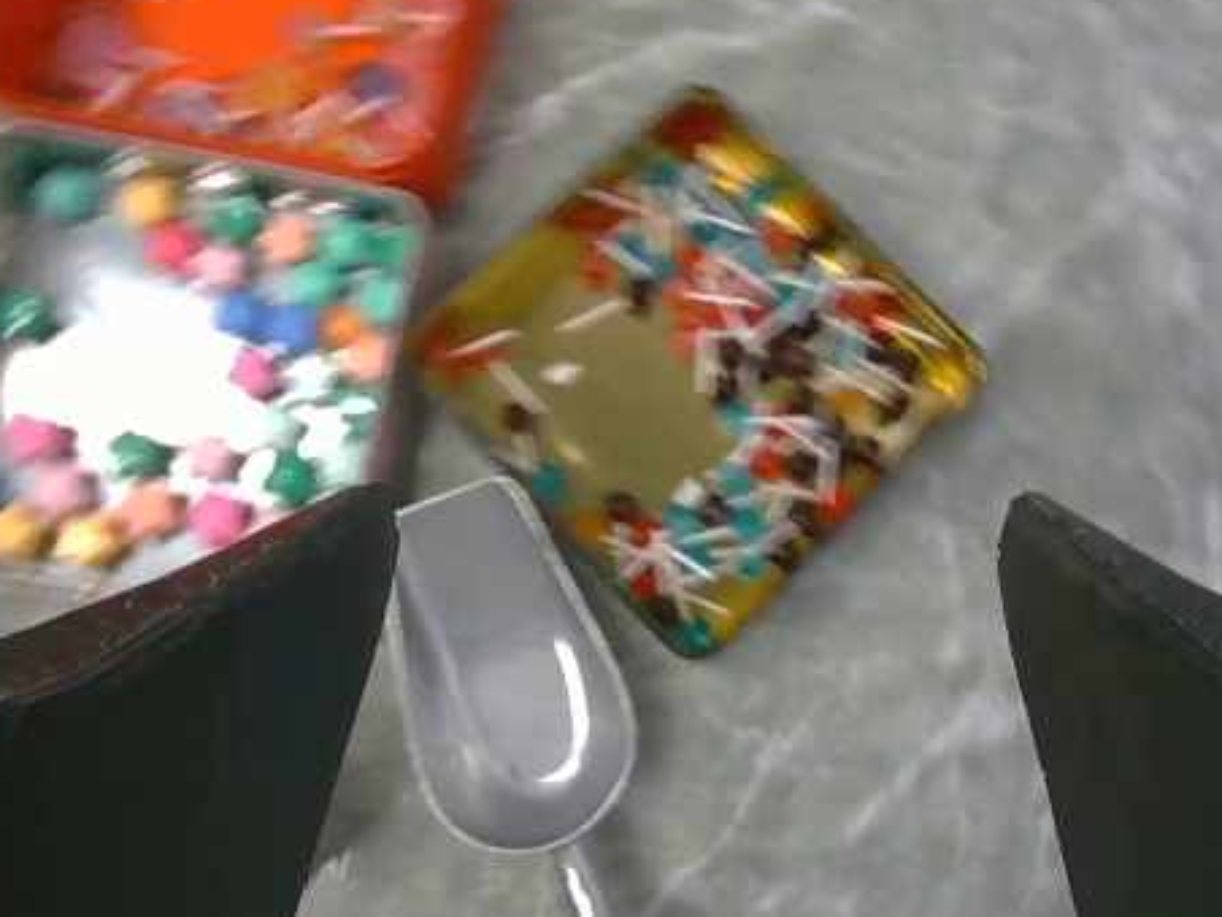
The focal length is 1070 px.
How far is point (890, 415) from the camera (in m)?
0.46
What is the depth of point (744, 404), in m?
0.46
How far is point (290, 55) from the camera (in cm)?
47.0
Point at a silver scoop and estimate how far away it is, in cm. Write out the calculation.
Position in the image: (509, 677)
Opposite edges: (432, 806), (635, 738)
Span in pixels = √((635 − 432)² + (806 − 738)²) = 214 px
Real span ≈ 8.5 cm
Depth = focal length × real span / span in pixels = 1070 × 8.5 / 214 = 42.5 cm
